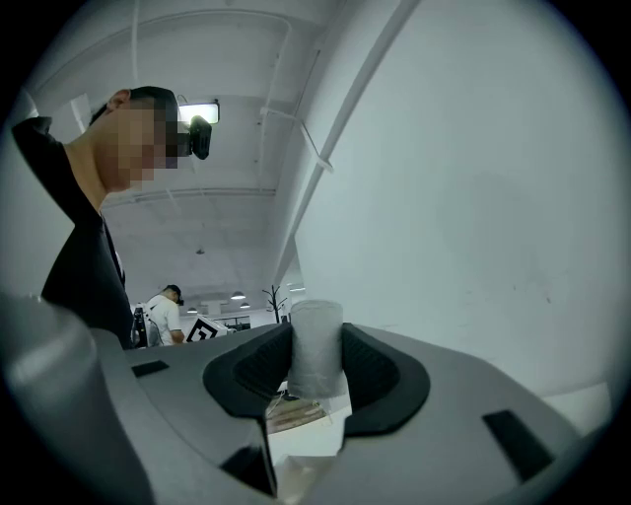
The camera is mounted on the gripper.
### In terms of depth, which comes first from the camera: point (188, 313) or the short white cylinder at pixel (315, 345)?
I'd say the short white cylinder at pixel (315, 345).

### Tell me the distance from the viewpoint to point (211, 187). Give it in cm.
Depth: 225.5 cm.

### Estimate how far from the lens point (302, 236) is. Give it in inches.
Looks like 63.5 in.

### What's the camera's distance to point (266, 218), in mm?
Point (266, 218) sits about 3575 mm away.

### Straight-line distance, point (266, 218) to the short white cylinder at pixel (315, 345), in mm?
Estimated: 3812 mm.

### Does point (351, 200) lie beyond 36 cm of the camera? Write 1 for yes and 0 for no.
1

